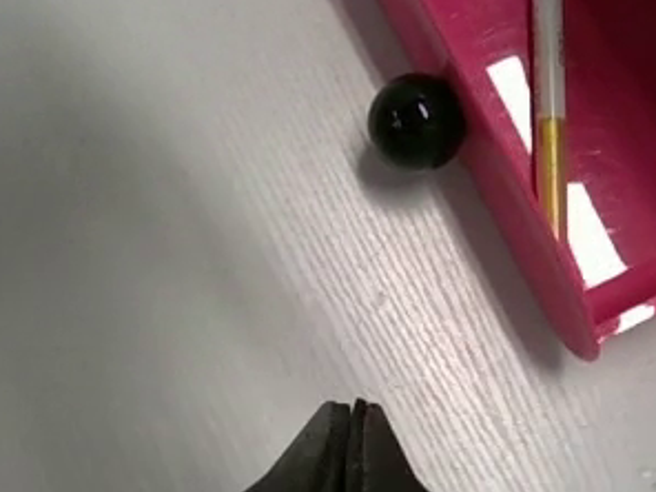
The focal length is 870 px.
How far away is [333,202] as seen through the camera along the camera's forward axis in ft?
0.955

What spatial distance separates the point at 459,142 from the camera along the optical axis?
0.270 meters

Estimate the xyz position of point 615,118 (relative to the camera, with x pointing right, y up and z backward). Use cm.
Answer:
(9.7, 4.3, -29.2)

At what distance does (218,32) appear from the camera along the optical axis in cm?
30.6

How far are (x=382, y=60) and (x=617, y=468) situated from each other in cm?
15.8

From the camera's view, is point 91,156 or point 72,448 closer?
point 72,448

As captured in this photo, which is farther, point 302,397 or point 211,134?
point 211,134

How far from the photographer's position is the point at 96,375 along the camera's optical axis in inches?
10.78

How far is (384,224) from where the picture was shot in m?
0.290

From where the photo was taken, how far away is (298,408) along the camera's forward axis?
273 millimetres

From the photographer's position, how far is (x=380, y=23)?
1.013ft

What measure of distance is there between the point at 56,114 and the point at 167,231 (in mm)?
54

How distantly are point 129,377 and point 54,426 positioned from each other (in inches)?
1.06

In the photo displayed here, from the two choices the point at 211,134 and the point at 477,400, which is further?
the point at 211,134

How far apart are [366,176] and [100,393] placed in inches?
4.36

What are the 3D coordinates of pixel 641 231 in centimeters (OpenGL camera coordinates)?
(10.4, 0.5, -28.2)

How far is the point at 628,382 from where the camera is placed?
0.910 feet

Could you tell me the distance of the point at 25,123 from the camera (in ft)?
0.969

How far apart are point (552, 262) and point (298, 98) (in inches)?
4.19

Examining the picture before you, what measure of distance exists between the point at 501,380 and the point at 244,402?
0.083 metres

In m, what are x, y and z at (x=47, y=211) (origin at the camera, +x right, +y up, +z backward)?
(-0.090, 0.010, -0.288)
